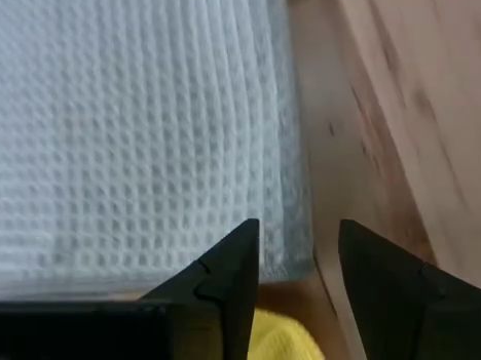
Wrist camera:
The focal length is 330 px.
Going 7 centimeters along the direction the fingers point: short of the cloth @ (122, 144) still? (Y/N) N.
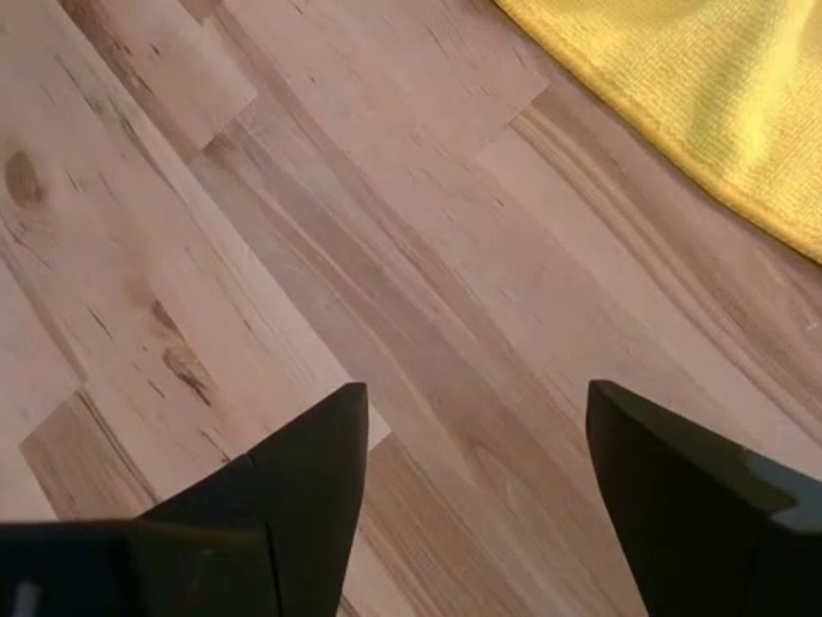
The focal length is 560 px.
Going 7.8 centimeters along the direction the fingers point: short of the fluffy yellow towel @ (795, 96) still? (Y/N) Y.
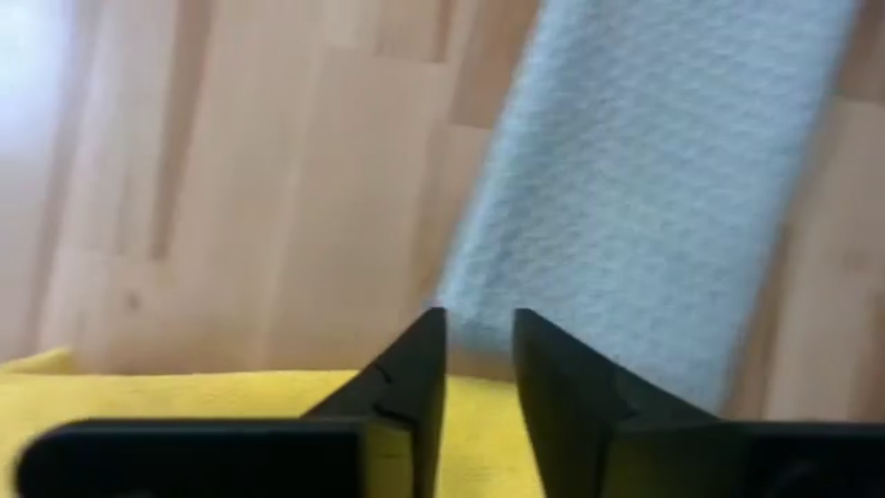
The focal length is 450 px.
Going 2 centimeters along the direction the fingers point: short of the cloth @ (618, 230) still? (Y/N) Y.
